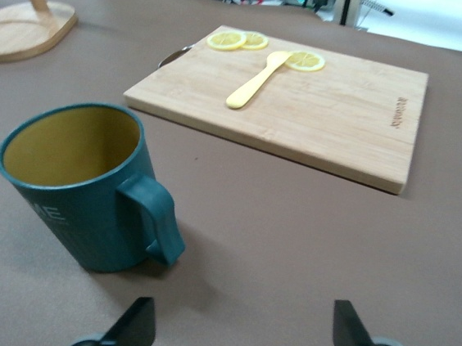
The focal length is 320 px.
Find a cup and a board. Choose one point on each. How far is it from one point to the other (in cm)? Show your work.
Cup: at (82, 195), depth ≈ 17.3 cm
Board: at (344, 113), depth ≈ 36.5 cm
Offset in the image plane ≈ 21.5 cm
Depth offset = 36.5 - 17.3 = 19.2 cm
Total distance = √(offset in the image plane² + depth offset²) = √(21.5² + 19.2²) = 28.8 cm
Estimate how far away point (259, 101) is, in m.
0.373
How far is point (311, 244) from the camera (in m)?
0.264
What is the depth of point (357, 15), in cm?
53.2
